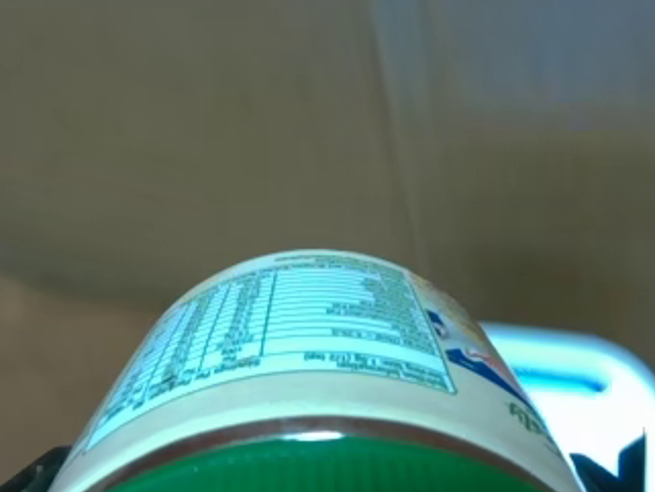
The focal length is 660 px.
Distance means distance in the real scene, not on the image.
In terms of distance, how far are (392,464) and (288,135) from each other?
0.610ft

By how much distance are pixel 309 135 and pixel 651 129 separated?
11.0cm

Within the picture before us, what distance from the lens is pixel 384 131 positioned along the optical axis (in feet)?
0.72

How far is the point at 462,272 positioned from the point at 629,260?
0.199 ft

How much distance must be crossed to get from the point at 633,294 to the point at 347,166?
0.11m

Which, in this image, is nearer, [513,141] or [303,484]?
[303,484]

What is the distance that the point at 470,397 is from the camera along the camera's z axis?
0.08 m

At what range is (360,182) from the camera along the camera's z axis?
0.794 ft

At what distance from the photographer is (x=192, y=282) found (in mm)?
339

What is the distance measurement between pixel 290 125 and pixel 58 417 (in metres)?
0.19

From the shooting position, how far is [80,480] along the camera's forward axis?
0.230 ft

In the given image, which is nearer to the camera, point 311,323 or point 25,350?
point 311,323

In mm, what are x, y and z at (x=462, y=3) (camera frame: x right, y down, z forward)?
(36, -66, 178)

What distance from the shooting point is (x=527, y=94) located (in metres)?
0.19

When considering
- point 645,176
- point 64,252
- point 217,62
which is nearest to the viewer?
point 645,176

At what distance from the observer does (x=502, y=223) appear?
23.0 cm

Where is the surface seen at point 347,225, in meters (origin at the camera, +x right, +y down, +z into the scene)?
(0.008, -0.008, 0.262)

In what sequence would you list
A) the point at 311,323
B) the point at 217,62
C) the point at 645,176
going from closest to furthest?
the point at 311,323 < the point at 645,176 < the point at 217,62

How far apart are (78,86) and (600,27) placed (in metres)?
0.19

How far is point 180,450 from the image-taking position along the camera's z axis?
68 mm

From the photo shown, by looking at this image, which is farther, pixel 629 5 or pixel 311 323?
pixel 629 5

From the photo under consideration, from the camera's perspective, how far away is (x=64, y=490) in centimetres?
7.1

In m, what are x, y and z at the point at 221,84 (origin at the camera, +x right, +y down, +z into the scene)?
(-0.037, -0.057, 0.233)
